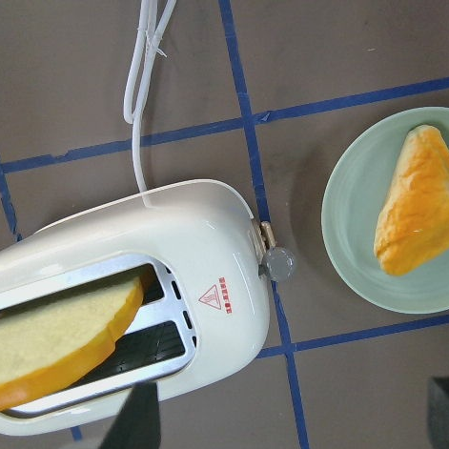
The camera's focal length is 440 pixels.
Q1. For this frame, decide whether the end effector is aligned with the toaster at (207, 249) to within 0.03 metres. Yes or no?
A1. No.

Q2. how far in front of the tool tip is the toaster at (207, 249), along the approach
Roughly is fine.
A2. 0.12 metres.

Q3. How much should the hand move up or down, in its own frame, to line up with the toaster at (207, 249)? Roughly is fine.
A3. 0.03 metres up.

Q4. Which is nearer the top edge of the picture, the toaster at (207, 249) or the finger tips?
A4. The toaster at (207, 249).

